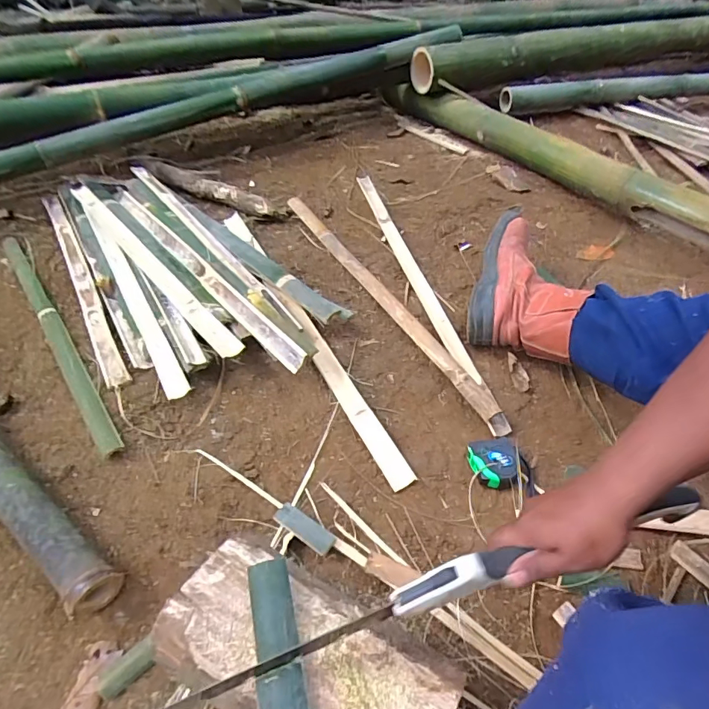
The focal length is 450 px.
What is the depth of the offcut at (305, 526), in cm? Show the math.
Edge pixels: (278, 508), (332, 548)
Physical size ~ 8.5 cm
Size in the image = sqrt((332 - 278)**2 + (548 - 508)**2) = 67 px
Distance from the camera = focal length * physical size / size in the image = 450 * 8.5 / 67 = 57.1 cm
